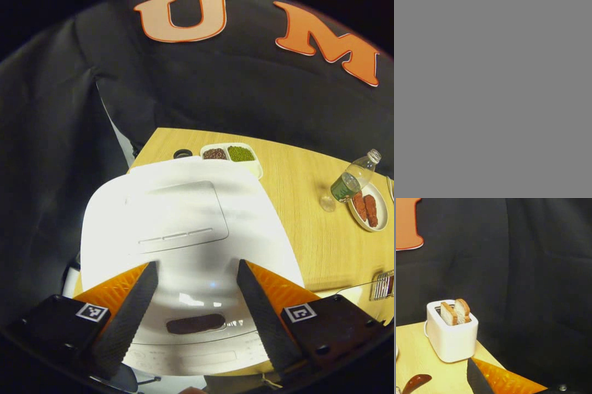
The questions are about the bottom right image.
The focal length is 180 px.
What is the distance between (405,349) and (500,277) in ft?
2.077

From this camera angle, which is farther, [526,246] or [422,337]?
[526,246]

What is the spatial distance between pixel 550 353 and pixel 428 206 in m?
0.928

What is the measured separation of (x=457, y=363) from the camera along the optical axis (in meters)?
0.537

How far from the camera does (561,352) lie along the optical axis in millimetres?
725

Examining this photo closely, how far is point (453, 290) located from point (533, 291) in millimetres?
389

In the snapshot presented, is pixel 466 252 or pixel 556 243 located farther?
pixel 466 252

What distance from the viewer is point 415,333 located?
26.06 inches

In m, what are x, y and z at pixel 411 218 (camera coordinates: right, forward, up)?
(-0.324, 0.624, 0.375)

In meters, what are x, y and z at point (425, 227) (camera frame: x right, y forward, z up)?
(-0.279, 0.673, 0.338)

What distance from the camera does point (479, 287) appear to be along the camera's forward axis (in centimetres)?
92.3

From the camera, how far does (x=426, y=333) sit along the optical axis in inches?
26.10

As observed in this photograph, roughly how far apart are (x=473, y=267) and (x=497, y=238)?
22.0cm

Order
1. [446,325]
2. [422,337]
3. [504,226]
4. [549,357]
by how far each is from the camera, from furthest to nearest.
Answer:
[504,226] > [549,357] > [422,337] > [446,325]

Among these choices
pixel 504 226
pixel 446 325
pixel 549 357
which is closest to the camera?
pixel 446 325

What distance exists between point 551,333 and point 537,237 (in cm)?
47.4

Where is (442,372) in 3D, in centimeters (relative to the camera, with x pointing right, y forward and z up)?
(-13.5, 48.9, -26.9)

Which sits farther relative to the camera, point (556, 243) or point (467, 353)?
point (556, 243)

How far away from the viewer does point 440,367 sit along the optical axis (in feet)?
1.665

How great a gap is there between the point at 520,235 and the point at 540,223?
5.44 inches

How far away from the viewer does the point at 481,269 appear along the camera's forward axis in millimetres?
896

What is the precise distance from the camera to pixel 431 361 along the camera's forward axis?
0.528m

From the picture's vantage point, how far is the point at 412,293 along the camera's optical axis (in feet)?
2.435
